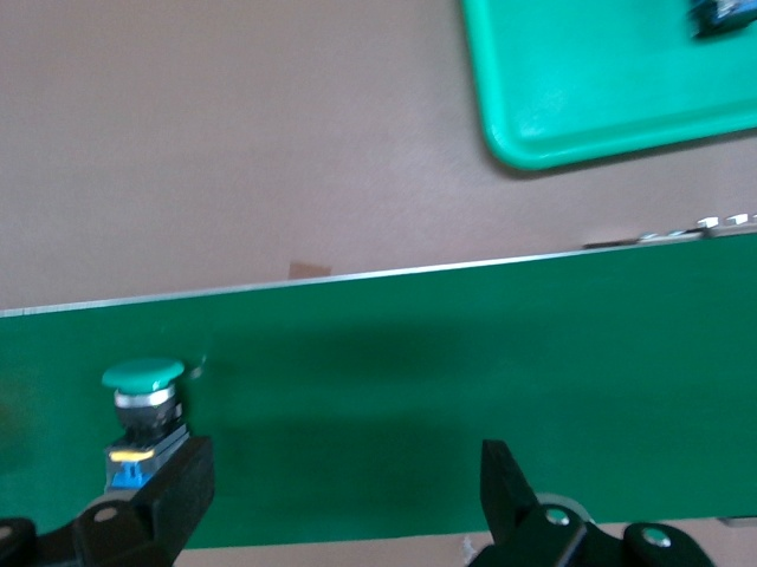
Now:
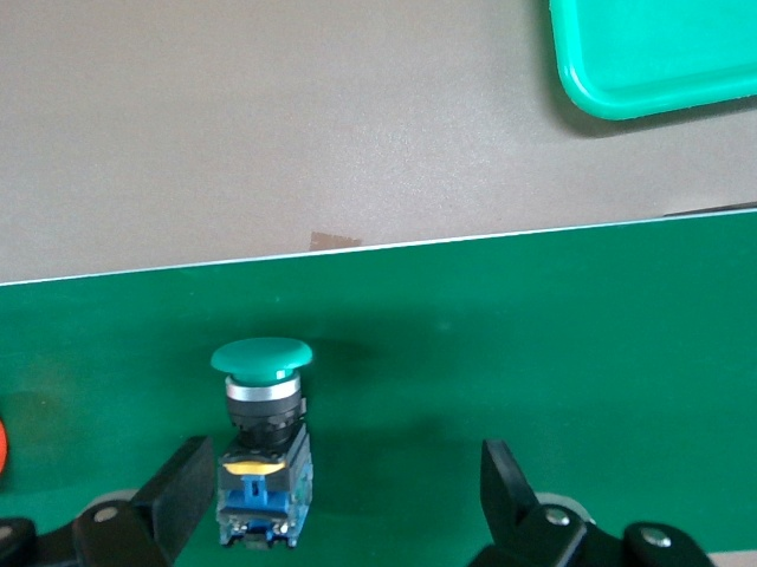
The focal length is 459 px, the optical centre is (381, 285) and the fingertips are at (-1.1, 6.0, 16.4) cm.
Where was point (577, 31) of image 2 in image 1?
[498, 98]
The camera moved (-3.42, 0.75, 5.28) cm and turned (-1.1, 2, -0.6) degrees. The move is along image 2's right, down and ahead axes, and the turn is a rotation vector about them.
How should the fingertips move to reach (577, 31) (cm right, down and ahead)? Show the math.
Same point in image 1: (498, 98)
Lens distortion: small
Corrected for the turn = (498, 98) rotated by (1.1, -2, 0.6) degrees = (484, 90)
Disparity in x = 484 - 577 = -93 px
Pixels from centre = 484 - 381 = 103 px
Depth = (focal length * move right - pixels from centre * move ahead) / disparity = (459 * (-3.42) - 103 * 5.28) / (-93) = (-1569.78 - 543.84) / (-93) = -2113.62 / (-93) = 22.7 cm
Right of the camera ~ 9.8 cm
Down from the camera ~ -12.7 cm
Offset = (right, down, depth) - fingertips = (9.8, -12.7, 22.7) - (-1.1, 6.0, 16.4) = (10.9, -18.7, 6.3) cm
Would closing now pinch that exact spot? no
